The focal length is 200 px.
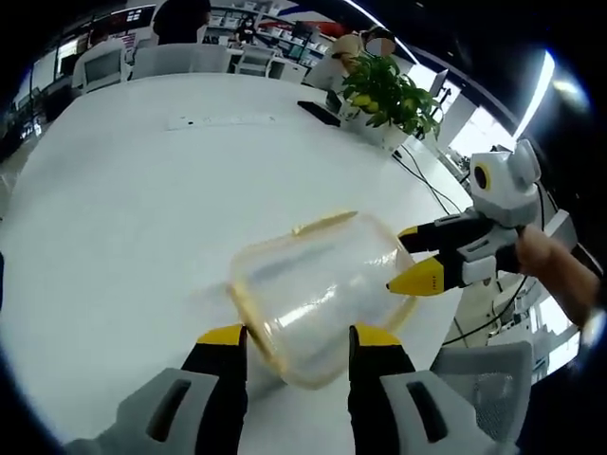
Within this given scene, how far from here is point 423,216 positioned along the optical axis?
45.6cm

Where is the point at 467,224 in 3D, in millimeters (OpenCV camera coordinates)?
(179, -11, 160)

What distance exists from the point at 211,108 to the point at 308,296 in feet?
1.551

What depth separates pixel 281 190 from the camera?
0.291m

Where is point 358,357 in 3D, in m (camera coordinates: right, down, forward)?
(0.026, 0.055, 0.075)

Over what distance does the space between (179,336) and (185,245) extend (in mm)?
95

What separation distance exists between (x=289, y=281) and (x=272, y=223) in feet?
0.345

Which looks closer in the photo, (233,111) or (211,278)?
(211,278)

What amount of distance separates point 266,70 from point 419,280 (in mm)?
3353

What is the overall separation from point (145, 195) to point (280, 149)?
25.6cm

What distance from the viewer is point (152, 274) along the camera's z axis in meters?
0.152

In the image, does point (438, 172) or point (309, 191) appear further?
point (438, 172)

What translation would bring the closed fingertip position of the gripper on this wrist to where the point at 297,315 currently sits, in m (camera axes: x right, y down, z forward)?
(0.000, 0.013, 0.024)

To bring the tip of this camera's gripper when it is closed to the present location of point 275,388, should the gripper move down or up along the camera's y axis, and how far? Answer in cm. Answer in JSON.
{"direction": "down", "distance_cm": 8.7}

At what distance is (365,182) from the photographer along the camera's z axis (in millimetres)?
415

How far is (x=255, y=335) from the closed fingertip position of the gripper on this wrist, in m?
0.031

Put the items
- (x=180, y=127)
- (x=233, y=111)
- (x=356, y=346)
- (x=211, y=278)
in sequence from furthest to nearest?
1. (x=233, y=111)
2. (x=180, y=127)
3. (x=211, y=278)
4. (x=356, y=346)

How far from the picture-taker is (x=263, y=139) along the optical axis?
360 mm

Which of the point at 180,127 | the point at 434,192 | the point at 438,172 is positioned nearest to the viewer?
the point at 180,127

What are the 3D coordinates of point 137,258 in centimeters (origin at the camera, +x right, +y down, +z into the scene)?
(-16.5, 2.4, 15.2)

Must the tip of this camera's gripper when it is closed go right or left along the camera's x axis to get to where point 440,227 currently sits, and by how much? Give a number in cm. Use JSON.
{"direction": "right", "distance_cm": 15.7}

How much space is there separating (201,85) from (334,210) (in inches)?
24.44

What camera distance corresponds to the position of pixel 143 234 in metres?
0.168

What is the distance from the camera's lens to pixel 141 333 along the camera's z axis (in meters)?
0.117

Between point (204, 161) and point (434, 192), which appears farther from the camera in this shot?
point (434, 192)

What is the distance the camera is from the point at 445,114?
354.8 cm

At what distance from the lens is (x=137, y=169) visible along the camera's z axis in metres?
0.207
